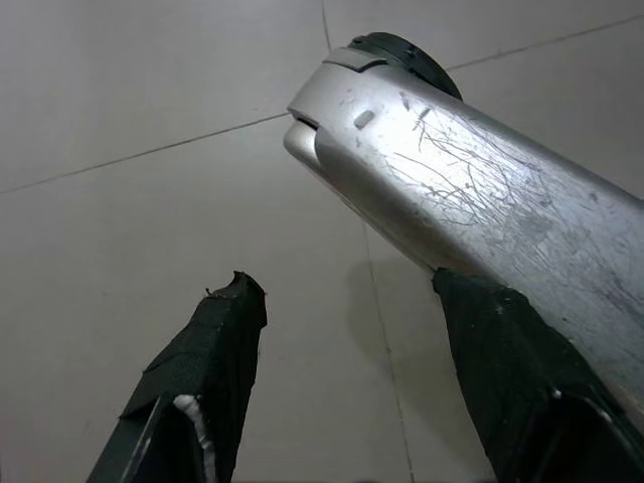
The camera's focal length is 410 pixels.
Tell me how far into the scene the surface at (594,42) sits, measured from the camera. -> 433 mm
Let me know the depth of the surface at (159,108). -> 546 mm
Is it the case that the surface at (499,449) lies farther from the camera than the surface at (459,257)? Yes or no? -> No
From where the camera is, is the surface at (477,191) the more distant one compared to the surface at (117,226)? Yes or no? -> No
Is the surface at (285,239) less than 800 mm out from the lens? Yes or no? -> Yes
